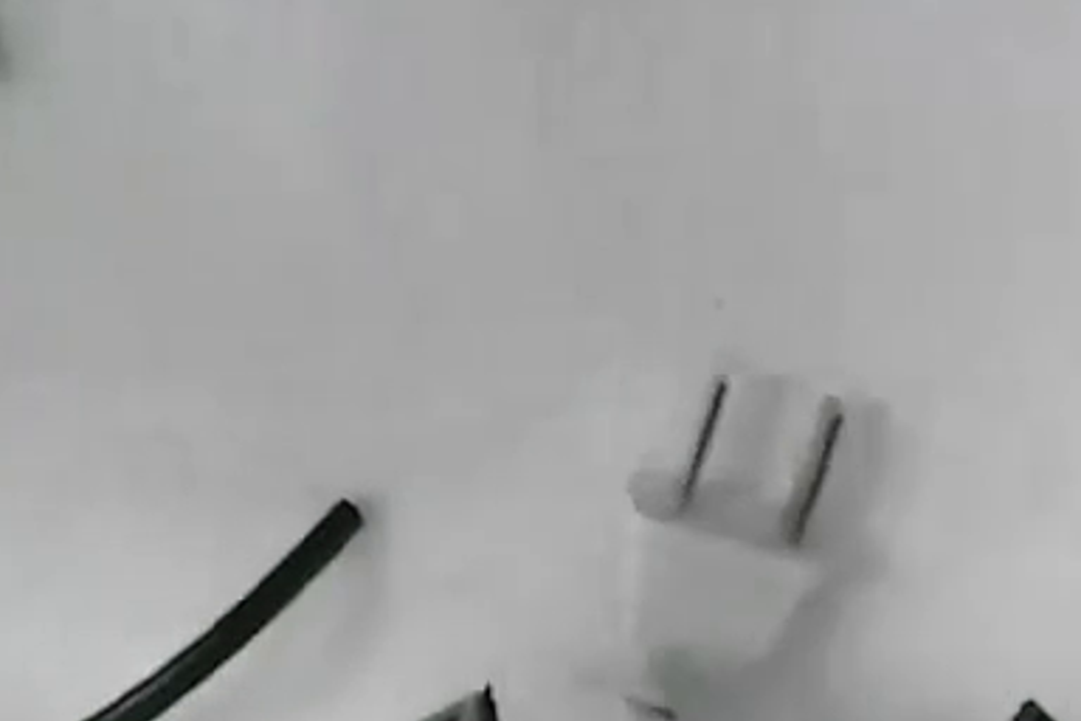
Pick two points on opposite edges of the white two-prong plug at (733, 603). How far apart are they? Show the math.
Real size ≈ 1.9 cm
Edge pixels: (632, 586), (793, 613)
Size in the image = √((793 − 632)² + (613 − 586)²) = 163 px
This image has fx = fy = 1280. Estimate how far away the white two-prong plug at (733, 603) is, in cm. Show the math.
Distance from the camera = focal length × real size / size in the image = 1280 × 1.9 / 163 = 14.9 cm
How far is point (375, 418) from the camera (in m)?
0.143
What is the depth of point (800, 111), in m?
0.127
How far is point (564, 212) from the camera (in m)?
0.132
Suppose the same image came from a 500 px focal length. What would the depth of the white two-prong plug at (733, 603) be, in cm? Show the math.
Distance from the camera = focal length × real size / size in the image = 500 × 1.9 / 163 = 5.8 cm
